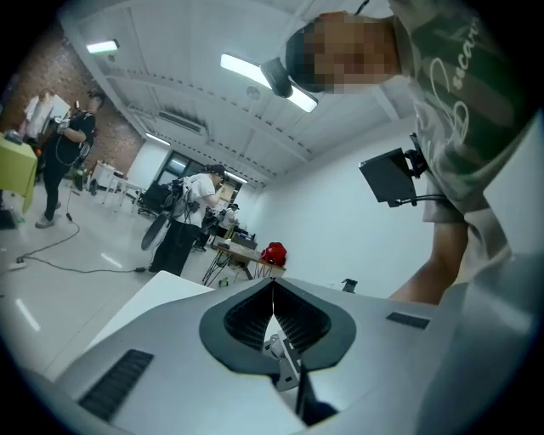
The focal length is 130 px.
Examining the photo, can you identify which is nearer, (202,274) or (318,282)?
(318,282)

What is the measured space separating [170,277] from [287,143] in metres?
2.657

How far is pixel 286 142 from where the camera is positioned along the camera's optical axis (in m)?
2.318

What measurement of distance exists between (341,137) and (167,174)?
5.342 m

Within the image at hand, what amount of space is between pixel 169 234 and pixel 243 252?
35.65 inches

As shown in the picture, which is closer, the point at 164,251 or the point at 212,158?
the point at 164,251

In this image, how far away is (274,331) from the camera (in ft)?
1.315

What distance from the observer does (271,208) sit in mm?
3340

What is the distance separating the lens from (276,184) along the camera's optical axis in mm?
3887

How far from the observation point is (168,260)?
1.168 metres

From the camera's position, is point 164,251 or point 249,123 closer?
point 164,251

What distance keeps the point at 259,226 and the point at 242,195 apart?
1746 mm

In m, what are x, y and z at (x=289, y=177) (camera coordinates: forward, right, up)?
(3.212, 0.496, 1.008)

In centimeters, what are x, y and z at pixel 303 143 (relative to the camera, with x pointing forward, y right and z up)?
(231.6, 67.1, 145.7)

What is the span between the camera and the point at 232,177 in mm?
4562

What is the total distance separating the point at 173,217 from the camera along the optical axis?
3.826 feet

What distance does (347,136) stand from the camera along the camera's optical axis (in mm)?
1683
